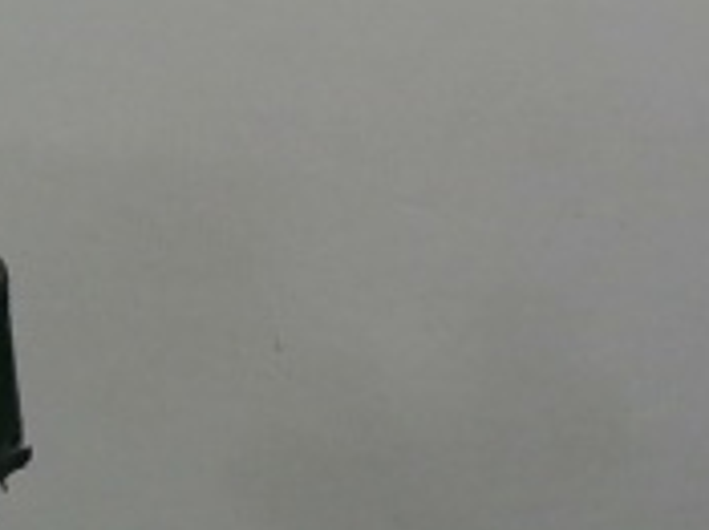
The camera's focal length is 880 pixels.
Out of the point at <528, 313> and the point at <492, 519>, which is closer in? The point at <492, 519>.
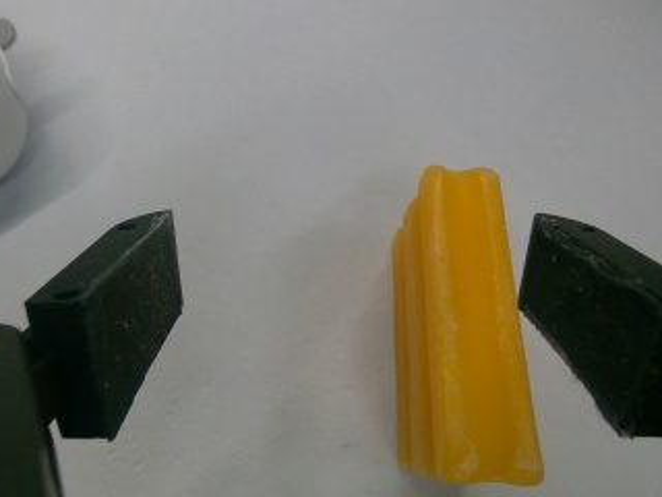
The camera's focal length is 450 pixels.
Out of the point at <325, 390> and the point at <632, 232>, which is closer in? The point at <325, 390>.
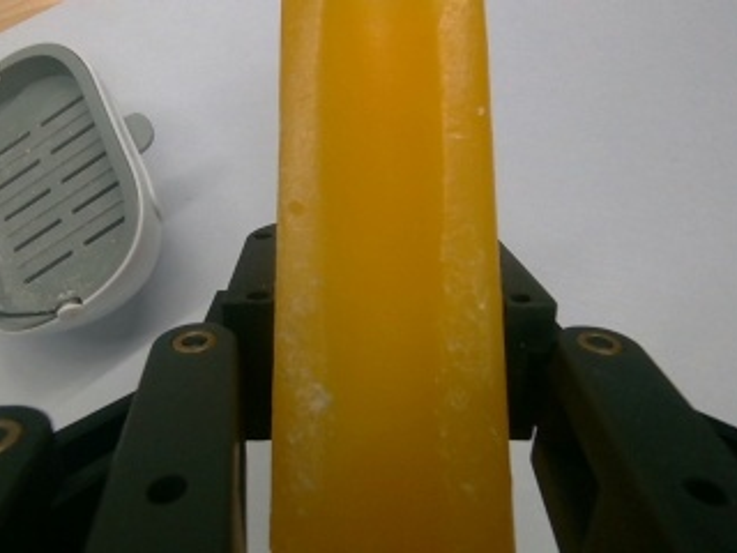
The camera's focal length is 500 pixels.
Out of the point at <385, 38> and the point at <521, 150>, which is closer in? The point at <385, 38>.
